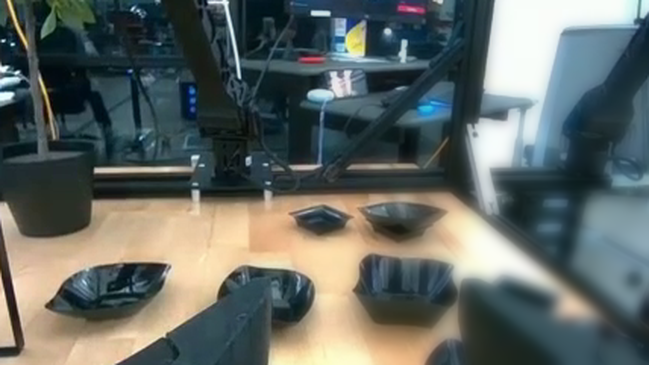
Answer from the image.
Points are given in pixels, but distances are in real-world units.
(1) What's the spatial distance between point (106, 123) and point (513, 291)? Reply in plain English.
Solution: That's roughly 3.164 metres.
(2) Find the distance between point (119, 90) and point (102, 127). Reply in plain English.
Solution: Approximately 0.266 metres.
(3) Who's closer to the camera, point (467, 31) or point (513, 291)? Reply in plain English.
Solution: Should be point (513, 291).
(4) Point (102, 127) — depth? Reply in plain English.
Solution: 3.161 metres.
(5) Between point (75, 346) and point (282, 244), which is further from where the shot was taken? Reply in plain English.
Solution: I think point (282, 244).
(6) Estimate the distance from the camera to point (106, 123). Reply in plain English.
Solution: Looks like 3.166 metres.
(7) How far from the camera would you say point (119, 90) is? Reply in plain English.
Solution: Roughly 3.142 metres from the viewpoint.
